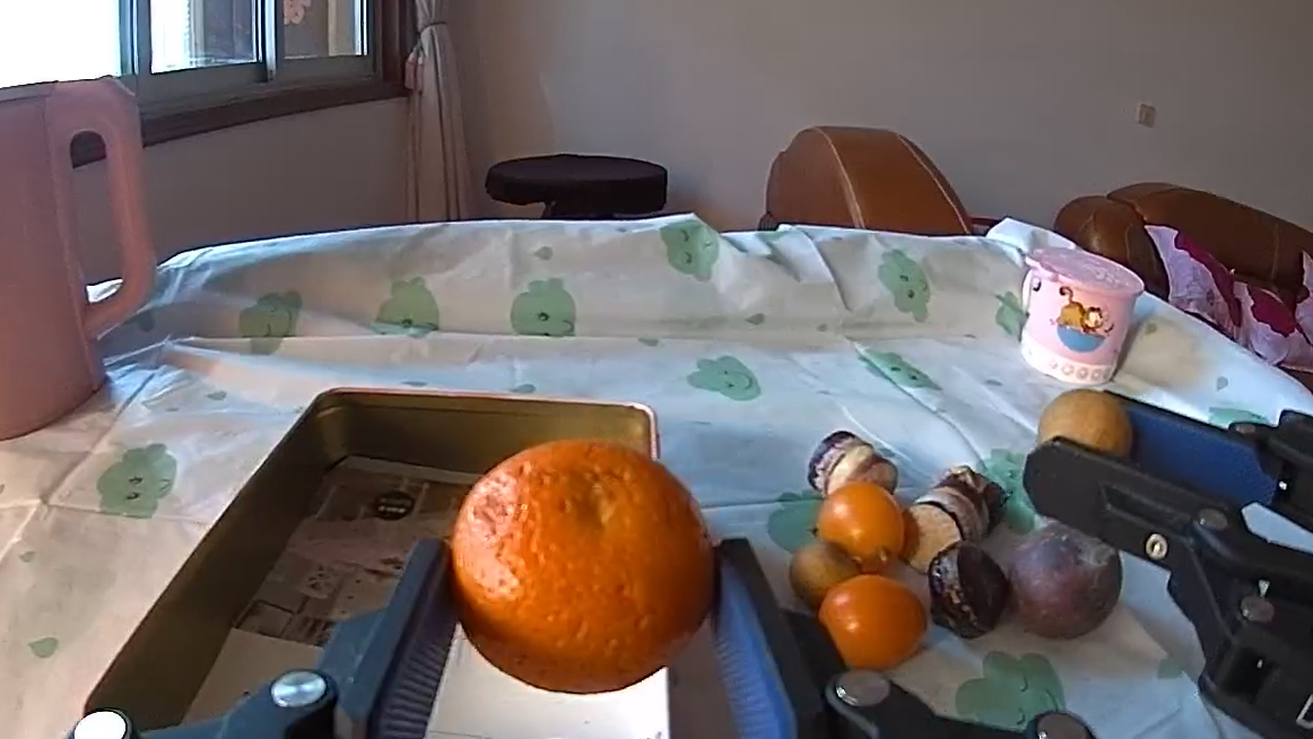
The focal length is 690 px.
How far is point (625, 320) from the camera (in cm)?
46.5
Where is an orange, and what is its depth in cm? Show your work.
Location: (579, 545)
Endpoints: (452, 566), (712, 566)
Apparent span = 712 - 452 = 260 px
Actual span ≈ 4.2 cm
Distance from the camera = focal length * actual span / apparent span = 690 * 4.2 / 260 = 11.1 cm
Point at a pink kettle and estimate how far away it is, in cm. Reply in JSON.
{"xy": [8, 325], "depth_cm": 30.8}
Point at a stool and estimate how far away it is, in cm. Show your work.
Location: (579, 188)
Endpoints: (486, 186), (667, 186)
Apparent span = 667 - 486 = 181 px
Actual span ≈ 56.9 cm
Distance from the camera = focal length * actual span / apparent span = 690 * 56.9 / 181 = 216.9 cm
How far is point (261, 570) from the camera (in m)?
0.239
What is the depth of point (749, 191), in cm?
245.9
